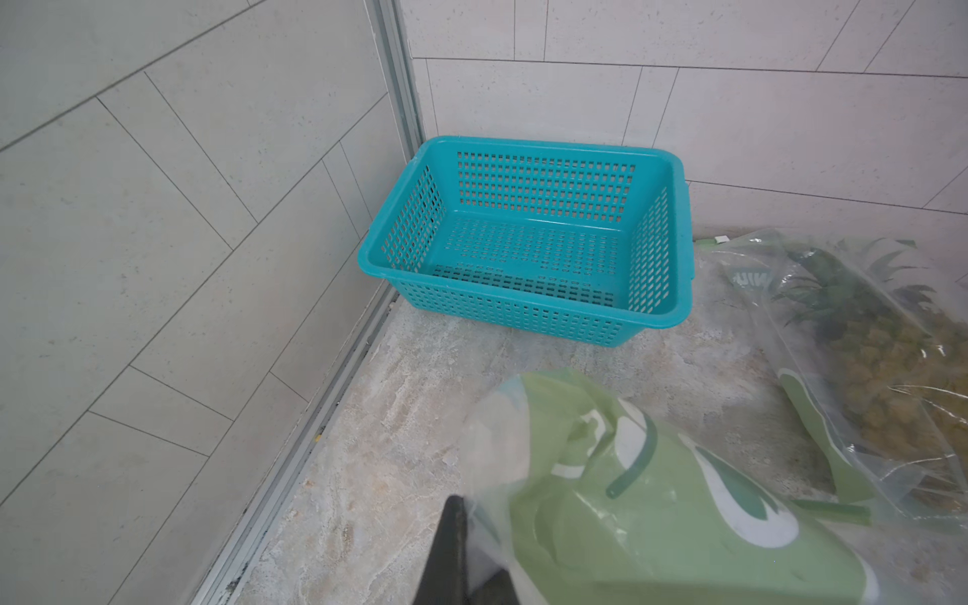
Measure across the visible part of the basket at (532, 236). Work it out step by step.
True span ~ 34.7 cm
Opposite edges: (369, 230), (692, 251)
Apparent span = sqrt((692 - 369)**2 + (251 - 230)**2) = 324 px
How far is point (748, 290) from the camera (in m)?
0.409
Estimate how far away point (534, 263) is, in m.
0.483
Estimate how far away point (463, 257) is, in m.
0.502
